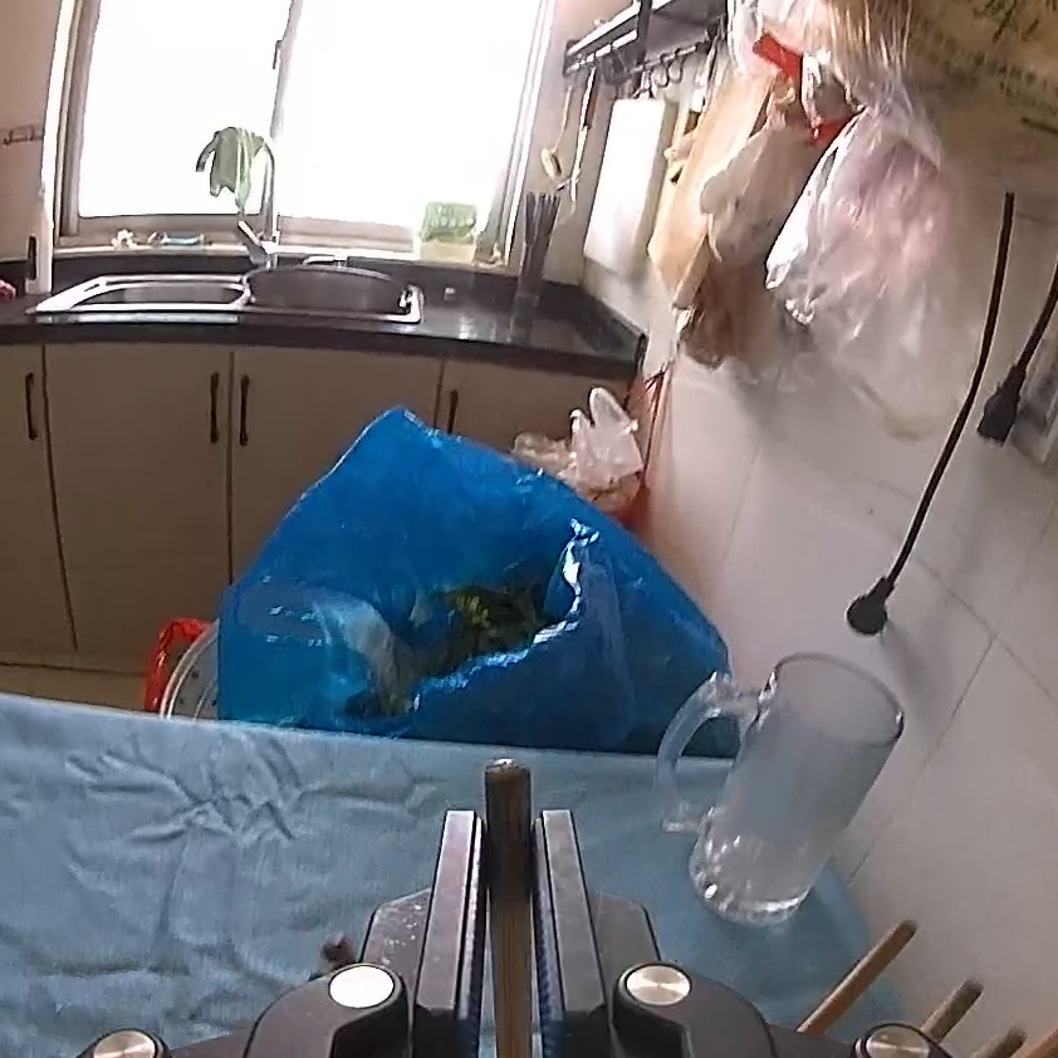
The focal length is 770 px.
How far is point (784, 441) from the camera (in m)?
0.810
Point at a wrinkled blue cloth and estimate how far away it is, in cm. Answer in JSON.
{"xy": [15, 901], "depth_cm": 34.6}
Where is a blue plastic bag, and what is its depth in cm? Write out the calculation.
Location: (455, 574)
Opposite edges: (250, 561), (696, 601)
Size in pixels = √((696 − 250)² + (601 − 561)²) = 448 px
Actual size ≈ 42.3 cm
Distance = focal length × actual size ÷ size in pixels = 770 × 42.3 ÷ 448 = 72.7 cm
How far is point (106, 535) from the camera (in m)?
1.372
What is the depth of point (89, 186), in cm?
151.3
